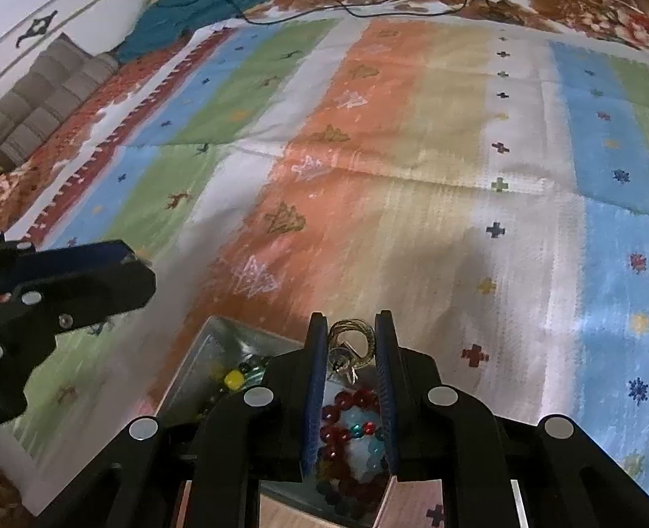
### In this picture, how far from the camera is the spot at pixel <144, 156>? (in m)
0.458

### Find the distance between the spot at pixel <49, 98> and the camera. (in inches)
23.4

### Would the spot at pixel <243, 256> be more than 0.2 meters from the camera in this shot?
Yep.

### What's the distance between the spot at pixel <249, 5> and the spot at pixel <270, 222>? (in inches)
27.0

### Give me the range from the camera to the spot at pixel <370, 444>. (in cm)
22.2

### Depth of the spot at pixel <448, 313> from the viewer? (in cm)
26.6

